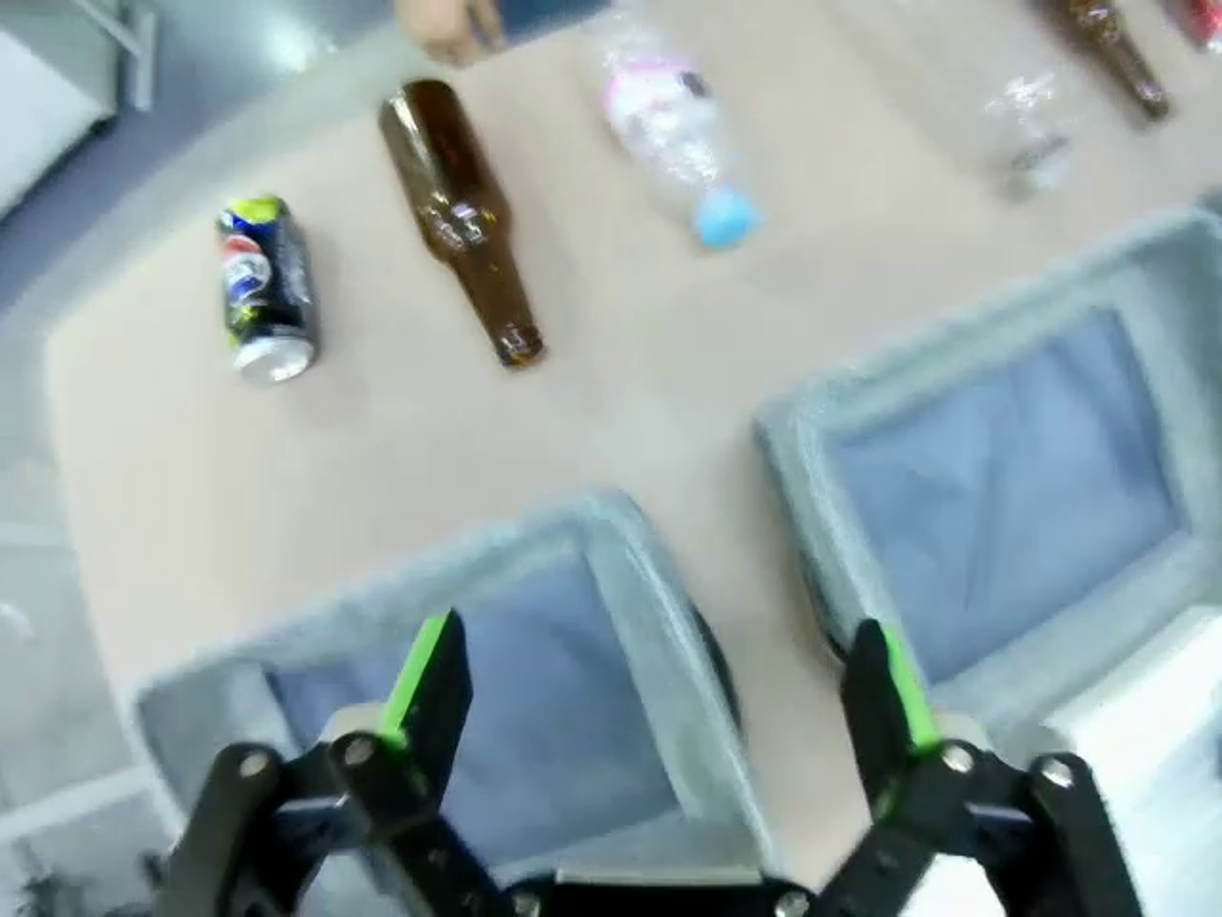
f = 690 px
- Does the brown bottle at pixel (461, 209) have a width larger than 22 millimetres? Return a boolean.
= True
- How far do you reckon the black can at pixel (270, 297) is from the brown bottle at pixel (461, 209) (millimetres)?
= 129
